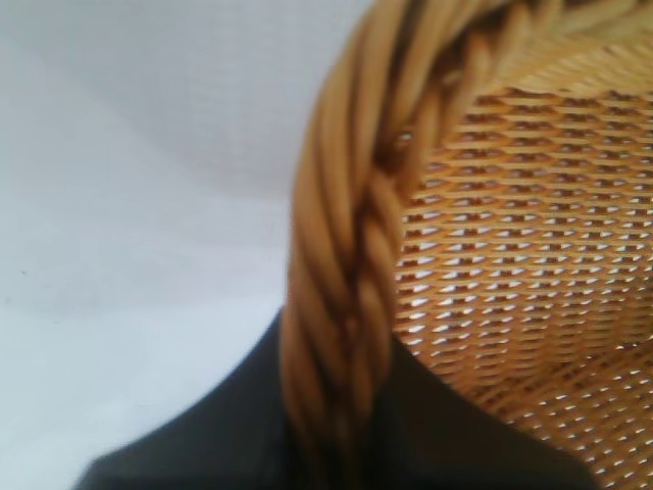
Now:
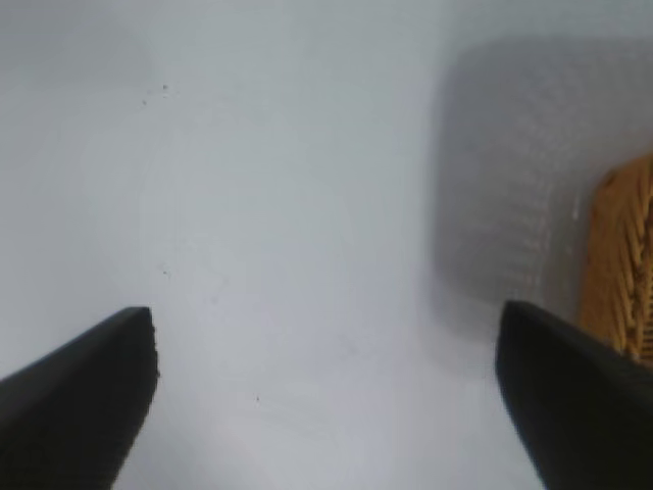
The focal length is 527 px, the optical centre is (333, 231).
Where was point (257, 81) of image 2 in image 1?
out of view
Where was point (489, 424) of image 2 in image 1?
[169, 398]
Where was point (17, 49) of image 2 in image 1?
out of view
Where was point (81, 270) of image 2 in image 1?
out of view
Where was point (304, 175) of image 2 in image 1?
out of view
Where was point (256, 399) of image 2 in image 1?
out of view
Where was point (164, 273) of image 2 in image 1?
out of view
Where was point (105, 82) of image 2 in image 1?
out of view
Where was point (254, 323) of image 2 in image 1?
out of view
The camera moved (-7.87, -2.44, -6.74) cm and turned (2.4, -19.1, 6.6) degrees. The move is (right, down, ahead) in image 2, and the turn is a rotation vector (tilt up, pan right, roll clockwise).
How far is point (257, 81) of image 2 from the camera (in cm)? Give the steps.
In image 1: out of view, so can't triangulate
Estimated depth ≈ 27.9 cm
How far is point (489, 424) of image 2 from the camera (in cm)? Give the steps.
In image 1: (169, 398)
Lens distortion: small
Corrected for the turn = (169, 398) rotated by (-2.4, 19.1, -6.6) degrees = (369, 423)
Parallax in x = 369 − 489 = -120 px
Pixels from centre = 369 − 333 = 36 px
Depth = (focal length × move right − pixels from centre × move ahead) ÷ parallax = (527 × (-7.87) − 36 × (-6.74)) ÷ (-120) = (-4147.49 − (-242.64)) ÷ (-120) = -3904.85 ÷ (-120) = 32.5 cm
